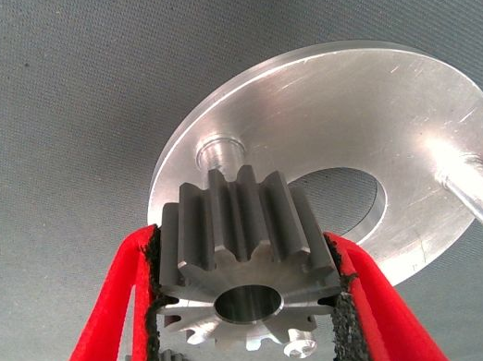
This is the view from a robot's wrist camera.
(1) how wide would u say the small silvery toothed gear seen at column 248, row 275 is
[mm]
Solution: 36
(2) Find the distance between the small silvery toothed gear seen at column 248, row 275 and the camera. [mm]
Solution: 74
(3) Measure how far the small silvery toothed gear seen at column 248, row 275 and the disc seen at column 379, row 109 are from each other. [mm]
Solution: 73
